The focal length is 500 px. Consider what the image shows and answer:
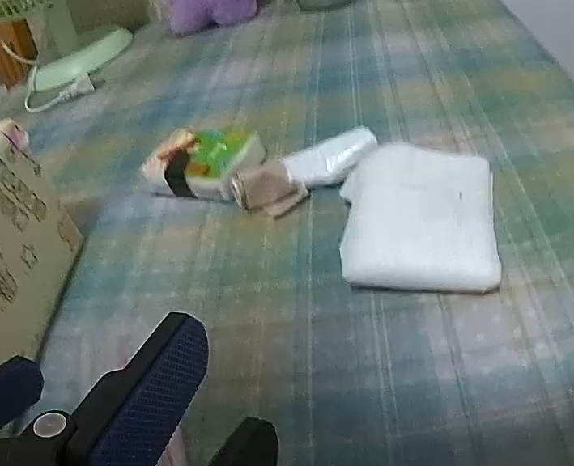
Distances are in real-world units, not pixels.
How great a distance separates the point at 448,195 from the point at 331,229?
2.70 inches

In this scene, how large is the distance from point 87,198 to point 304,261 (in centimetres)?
19.9

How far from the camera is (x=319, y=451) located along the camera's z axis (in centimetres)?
18.4

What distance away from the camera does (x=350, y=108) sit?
0.370 m

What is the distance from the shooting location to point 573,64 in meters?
0.692

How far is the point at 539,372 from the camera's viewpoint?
0.588ft

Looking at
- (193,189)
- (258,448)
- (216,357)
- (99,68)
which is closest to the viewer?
(258,448)

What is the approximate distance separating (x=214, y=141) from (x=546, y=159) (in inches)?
8.53

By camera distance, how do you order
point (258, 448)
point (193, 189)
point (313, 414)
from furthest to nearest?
point (193, 189) > point (313, 414) > point (258, 448)

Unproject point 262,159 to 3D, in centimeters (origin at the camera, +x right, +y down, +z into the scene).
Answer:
(-1.7, -4.9, 34.0)

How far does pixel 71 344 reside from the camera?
10.23 inches

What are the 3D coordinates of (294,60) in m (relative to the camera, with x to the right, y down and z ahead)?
(0.003, -0.166, 0.466)

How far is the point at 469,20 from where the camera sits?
460 millimetres

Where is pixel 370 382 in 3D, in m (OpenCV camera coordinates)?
(0.033, 0.063, 0.201)

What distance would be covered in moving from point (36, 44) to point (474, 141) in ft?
2.525

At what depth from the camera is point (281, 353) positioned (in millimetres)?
225

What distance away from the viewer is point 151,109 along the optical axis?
460 millimetres

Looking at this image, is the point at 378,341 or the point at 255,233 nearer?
the point at 378,341

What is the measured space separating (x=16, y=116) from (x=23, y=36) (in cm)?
25.5

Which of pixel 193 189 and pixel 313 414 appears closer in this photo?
pixel 313 414

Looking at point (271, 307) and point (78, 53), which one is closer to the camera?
point (271, 307)

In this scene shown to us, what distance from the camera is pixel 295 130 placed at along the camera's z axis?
0.366 metres

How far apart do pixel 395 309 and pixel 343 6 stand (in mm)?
464
